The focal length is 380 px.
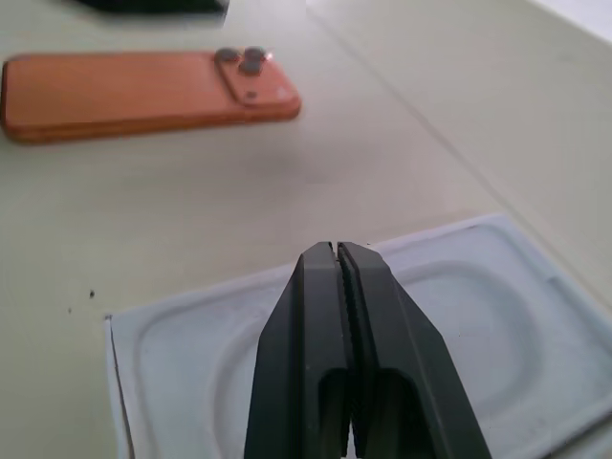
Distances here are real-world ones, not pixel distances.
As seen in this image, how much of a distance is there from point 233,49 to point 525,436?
26.2 centimetres

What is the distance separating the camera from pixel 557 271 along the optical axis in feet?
0.58

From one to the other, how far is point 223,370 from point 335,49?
270 mm

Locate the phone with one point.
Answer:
[142,92]

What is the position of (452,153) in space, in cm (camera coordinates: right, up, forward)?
(9.5, 4.8, 23.7)

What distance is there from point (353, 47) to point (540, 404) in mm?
283

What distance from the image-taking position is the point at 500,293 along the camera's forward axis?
6.33 inches

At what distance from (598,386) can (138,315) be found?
0.551 feet

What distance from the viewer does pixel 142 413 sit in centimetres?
10.5

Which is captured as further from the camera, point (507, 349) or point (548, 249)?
point (548, 249)

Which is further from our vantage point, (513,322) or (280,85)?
(280,85)

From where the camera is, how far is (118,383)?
0.11 m

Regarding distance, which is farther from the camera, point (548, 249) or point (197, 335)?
point (548, 249)

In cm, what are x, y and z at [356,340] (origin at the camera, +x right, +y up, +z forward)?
(0.9, -1.9, 6.3)

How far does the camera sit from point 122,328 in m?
0.12

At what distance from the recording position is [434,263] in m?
0.17

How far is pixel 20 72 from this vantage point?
202mm

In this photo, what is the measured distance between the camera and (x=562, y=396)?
5.28 inches
